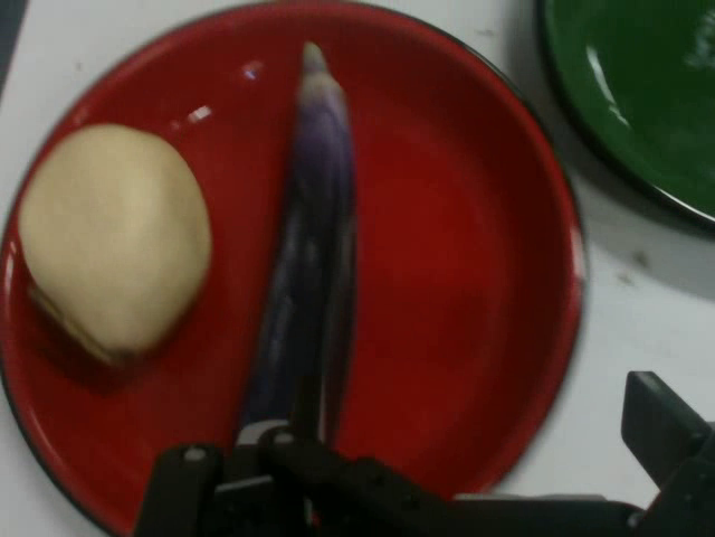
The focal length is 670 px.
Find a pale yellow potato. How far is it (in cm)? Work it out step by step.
Pixel: (113, 235)
Edge pixels: (40, 164), (190, 307)
Size in the image = √((190 - 40)² + (307 - 164)²) = 207 px
True size ≈ 8.6 cm
Distance = focal length · true size / size in the image = 670 · 8.6 / 207 = 27.8 cm
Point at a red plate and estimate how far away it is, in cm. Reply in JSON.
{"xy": [458, 224], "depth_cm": 30.1}
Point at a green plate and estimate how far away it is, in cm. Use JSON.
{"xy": [637, 101], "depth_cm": 30.4}
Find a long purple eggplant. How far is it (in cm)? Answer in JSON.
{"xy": [314, 257], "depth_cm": 27.8}
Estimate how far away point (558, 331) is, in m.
0.254
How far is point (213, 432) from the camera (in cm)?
29.1
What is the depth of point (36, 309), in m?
0.295
